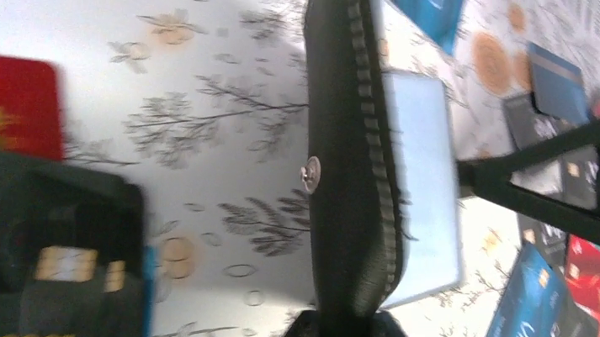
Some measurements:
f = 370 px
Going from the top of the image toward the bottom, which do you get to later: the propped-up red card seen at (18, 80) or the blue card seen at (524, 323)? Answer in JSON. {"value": "the blue card"}
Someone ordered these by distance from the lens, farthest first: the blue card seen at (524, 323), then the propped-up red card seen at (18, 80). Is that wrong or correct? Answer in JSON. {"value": "correct"}
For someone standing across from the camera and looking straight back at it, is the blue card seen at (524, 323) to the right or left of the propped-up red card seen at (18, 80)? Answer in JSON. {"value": "left"}
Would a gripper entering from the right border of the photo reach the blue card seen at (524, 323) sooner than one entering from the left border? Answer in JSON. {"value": "yes"}
